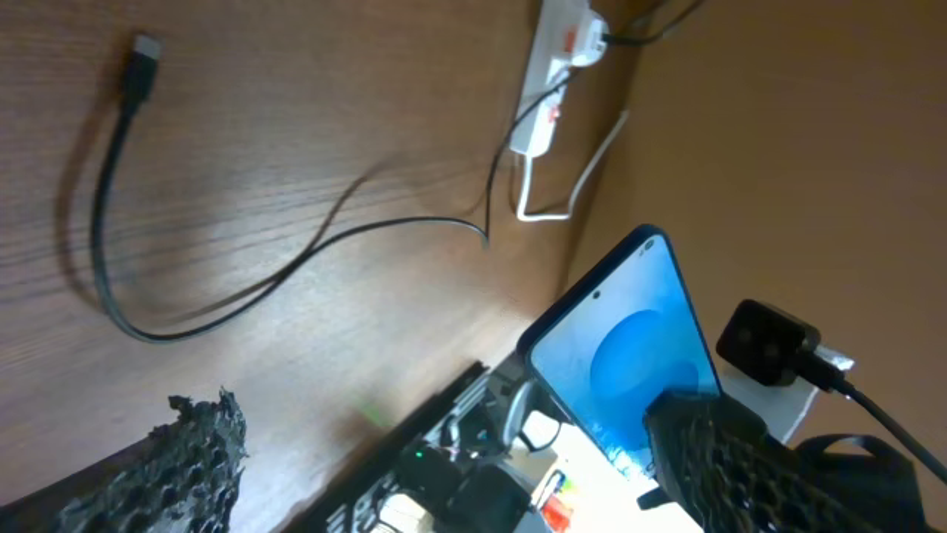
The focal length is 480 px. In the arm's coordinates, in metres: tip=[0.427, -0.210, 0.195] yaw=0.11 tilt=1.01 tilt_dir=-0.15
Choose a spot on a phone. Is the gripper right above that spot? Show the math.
Phone: at (613, 348)
Where the gripper would land: (18, 166)
Error right in the image ≈ 0.103 m
Error up in the image ≈ -0.069 m
Image right, in the arm's axes = (cos(yaw), sin(yaw)) = (cos(0.11), sin(0.11)) = (0.994, 0.110)
Image up, in the arm's axes = (-sin(yaw), cos(yaw)) = (-0.110, 0.994)
Move = error right × image right + error up × image up = 0.103 × (0.994, 0.110) + (-0.069) × (-0.110, 0.994) = (0.110, -0.057) m
Goal = tip + move = (0.427, -0.210) + (0.110, -0.057) = (0.537, -0.267) m
Length of the move = √(0.110² + (-0.057)²) = 0.124 m
Lined up (within 0.02 m)? 0.124 ≥ 0.02, so no
